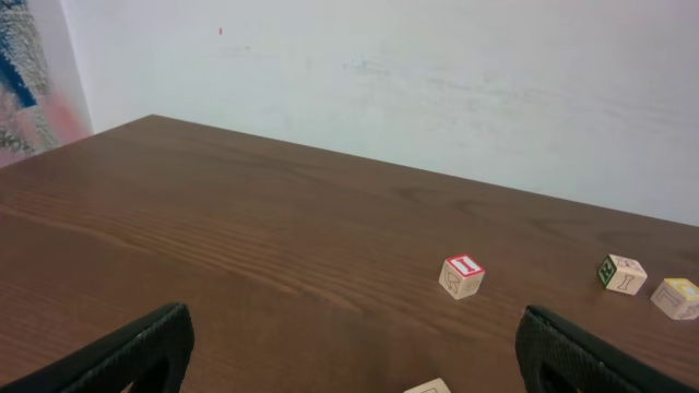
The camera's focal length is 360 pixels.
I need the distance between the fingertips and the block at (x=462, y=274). 27.6cm
